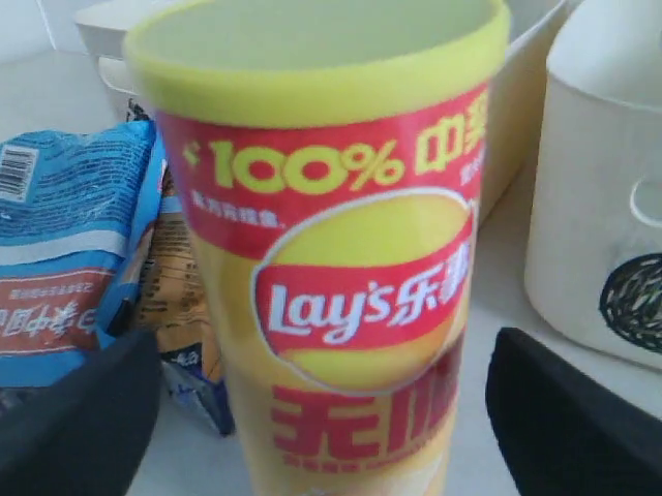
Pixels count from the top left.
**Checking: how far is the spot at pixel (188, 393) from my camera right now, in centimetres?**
23.5 cm

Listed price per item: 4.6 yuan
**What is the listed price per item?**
The listed price is 4.6 yuan per item.

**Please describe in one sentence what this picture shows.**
The picture shows a yellow and red Lay's canister standing on a pale surface between two dark, blurred gripper fingers, with colourful packets to the left and a white mug-like object to the right.

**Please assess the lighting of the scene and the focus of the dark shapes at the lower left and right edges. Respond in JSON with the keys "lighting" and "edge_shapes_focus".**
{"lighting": "bright", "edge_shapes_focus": "blurred"}

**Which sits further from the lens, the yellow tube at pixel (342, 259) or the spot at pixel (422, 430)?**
the spot at pixel (422, 430)

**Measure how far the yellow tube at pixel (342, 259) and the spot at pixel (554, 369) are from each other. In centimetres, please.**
4.4 cm

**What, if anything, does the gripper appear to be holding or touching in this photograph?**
Nothing, as far as is visible

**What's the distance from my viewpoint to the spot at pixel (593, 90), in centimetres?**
39.4 cm

